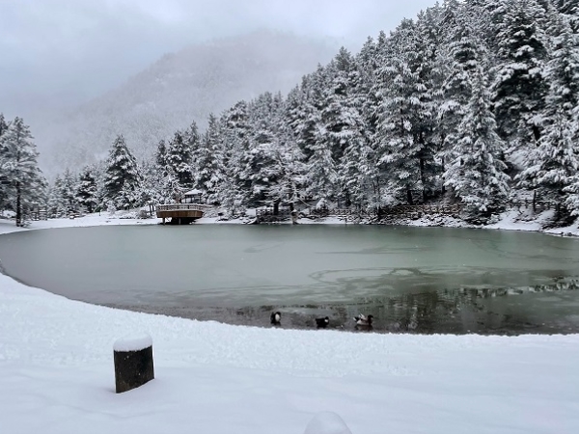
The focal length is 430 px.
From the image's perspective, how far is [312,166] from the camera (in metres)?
54.2

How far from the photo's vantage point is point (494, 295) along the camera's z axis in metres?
13.8

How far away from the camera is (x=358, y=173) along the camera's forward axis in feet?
161

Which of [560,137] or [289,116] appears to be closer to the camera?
[560,137]

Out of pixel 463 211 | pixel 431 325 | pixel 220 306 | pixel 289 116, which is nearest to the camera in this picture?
pixel 431 325

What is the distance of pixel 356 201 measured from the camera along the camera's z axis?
50461 mm

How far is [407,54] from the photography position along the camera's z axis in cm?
4554

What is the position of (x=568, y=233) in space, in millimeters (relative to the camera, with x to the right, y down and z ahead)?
(19601, 1186, 30702)

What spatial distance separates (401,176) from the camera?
44.8 meters

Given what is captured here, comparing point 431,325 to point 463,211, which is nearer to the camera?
point 431,325

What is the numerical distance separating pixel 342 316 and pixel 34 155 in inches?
2063

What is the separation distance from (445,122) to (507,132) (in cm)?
695

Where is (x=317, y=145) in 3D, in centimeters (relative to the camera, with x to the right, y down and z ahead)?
(352, -892, 5373)

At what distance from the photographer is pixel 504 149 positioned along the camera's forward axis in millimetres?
40396

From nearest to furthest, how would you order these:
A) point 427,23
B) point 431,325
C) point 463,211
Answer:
1. point 431,325
2. point 463,211
3. point 427,23

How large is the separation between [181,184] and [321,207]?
33.9 meters

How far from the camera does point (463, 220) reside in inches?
1596

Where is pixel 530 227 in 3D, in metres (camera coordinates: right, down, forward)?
(19.43, 0.82, 35.26)

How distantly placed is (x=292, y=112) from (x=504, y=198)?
40756 millimetres

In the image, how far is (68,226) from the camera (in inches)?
2276

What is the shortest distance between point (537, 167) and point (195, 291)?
30016 mm

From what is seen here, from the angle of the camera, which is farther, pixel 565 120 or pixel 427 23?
pixel 427 23

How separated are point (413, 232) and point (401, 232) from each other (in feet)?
3.01
